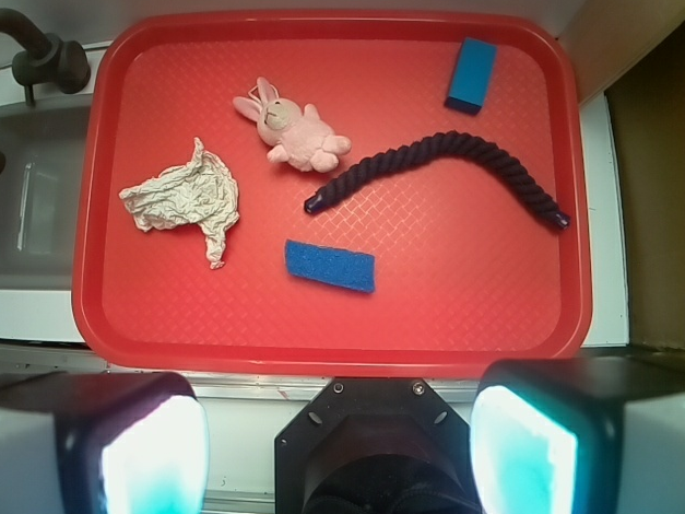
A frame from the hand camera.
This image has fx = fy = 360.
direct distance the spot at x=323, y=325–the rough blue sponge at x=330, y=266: 0.047 m
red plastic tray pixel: x=323, y=337
